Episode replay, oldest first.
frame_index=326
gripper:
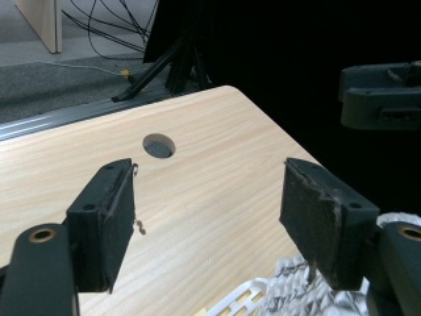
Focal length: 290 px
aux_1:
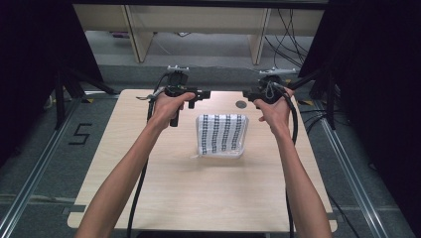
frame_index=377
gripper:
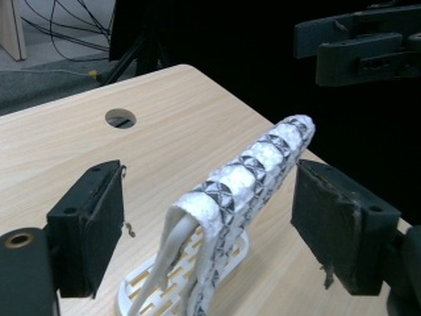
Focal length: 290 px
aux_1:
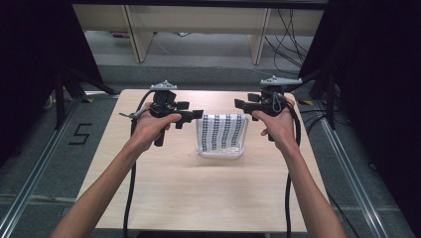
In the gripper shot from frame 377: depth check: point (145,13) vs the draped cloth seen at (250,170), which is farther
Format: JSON {"value": "point (145,13)"}
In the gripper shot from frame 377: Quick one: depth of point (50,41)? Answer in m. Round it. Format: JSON {"value_m": 1.6}
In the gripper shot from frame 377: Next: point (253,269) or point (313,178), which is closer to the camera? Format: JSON {"value": "point (313,178)"}
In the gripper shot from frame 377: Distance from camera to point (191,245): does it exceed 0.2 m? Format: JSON {"value": true}
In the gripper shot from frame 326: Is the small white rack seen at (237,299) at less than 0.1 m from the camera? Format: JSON {"value": false}
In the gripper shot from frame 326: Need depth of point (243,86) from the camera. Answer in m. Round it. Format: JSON {"value_m": 1.3}
